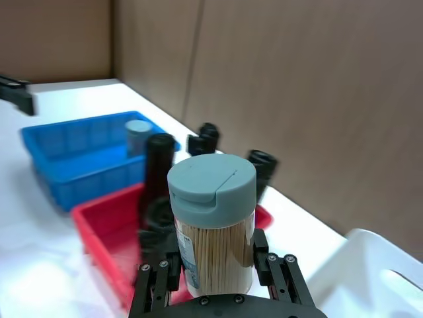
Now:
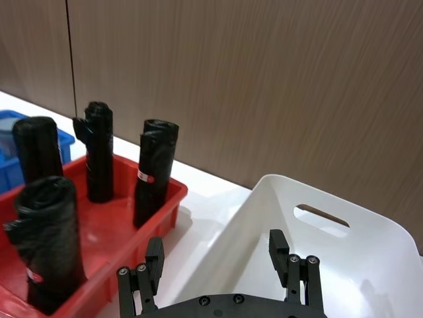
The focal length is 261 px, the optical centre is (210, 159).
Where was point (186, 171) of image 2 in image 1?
[271, 195]
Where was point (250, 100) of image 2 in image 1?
[356, 142]
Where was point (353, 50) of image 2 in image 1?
out of view
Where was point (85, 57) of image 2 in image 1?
[202, 73]
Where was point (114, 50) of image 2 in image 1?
[229, 70]
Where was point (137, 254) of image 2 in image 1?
hidden
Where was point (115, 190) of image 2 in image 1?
hidden
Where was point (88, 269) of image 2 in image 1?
hidden
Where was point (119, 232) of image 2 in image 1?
hidden
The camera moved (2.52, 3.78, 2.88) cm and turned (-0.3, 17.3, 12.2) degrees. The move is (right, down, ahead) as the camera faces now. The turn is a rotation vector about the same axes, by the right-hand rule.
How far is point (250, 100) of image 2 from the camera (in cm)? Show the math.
Match in image 1: (356, 142)
Lens distortion: small
Corrected for the turn = (356, 142) rotated by (0.3, -17.3, -12.2) degrees = (260, 123)
Shift in y = 123 − 100 = 23 px
Pixels from centre = 123 − 159 = -36 px
Depth = (focal length × move down − pixels from centre × move ahead) / shift = (261 × 3.78 − (-36) × 2.88) / 23 = (986.58 − (-103.68)) / 23 = 1090.26 / 23 = 47.4 cm
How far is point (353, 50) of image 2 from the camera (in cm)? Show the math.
Match in image 1: out of view, so can't triangulate
Depth by eye ≈ 38.0 cm
